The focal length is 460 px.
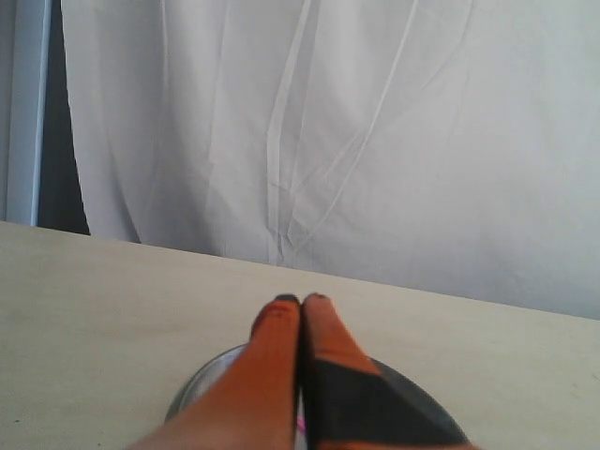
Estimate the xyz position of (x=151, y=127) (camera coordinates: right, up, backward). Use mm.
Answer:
(-206, 107, -646)

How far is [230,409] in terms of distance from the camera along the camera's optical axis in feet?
0.222

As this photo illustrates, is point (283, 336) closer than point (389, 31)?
Yes

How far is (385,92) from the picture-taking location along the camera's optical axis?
2.146 feet

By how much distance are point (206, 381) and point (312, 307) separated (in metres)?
0.319

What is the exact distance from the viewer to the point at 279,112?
64.9 cm

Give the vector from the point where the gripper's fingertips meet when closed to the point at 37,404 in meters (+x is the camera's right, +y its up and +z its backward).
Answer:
(-0.191, -0.114, -0.219)

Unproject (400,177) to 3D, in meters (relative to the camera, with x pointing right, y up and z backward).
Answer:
(0.155, 0.040, -0.701)

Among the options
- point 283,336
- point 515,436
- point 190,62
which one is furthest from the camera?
point 190,62

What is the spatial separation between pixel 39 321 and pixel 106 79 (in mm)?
338

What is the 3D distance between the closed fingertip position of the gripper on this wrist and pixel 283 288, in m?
0.483

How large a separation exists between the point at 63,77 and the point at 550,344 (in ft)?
2.521

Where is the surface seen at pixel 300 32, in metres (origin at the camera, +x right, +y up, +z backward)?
(0.002, 0.228, -0.616)

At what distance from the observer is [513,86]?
67.9 centimetres

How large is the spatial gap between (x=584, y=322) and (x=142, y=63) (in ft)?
2.512

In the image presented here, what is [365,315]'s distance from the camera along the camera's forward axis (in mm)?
580

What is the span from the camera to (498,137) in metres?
0.701

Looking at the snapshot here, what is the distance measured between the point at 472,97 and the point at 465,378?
392mm

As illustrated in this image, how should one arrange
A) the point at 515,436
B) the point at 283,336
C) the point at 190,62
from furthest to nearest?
the point at 190,62, the point at 515,436, the point at 283,336

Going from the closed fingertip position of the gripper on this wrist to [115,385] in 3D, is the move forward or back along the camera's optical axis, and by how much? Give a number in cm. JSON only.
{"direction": "forward", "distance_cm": 25.3}

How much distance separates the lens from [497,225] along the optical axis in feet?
2.454

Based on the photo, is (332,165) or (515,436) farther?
(332,165)

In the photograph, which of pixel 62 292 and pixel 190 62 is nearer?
pixel 62 292

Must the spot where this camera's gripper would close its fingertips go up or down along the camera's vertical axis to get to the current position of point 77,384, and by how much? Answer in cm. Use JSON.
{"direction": "down", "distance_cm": 10.9}

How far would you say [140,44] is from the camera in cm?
61.0

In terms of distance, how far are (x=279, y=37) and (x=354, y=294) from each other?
359 mm

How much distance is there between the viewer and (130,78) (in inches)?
24.57
